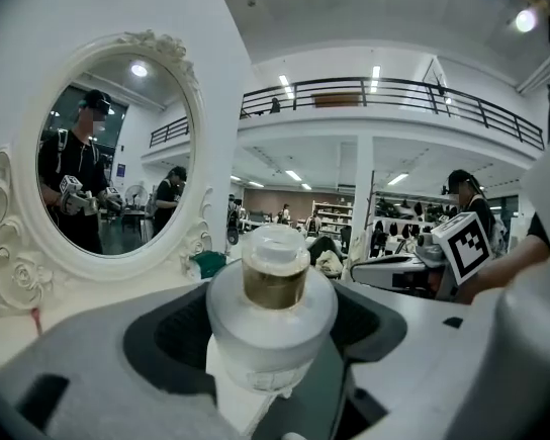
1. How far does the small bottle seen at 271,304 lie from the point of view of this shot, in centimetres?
7.9 cm
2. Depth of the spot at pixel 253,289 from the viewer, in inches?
3.2 in
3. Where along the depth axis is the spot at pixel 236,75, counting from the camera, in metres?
0.574 m
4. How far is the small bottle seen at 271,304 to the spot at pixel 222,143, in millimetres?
700 mm
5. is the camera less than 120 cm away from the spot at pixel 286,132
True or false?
false
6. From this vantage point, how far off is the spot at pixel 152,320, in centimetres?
5.2 cm
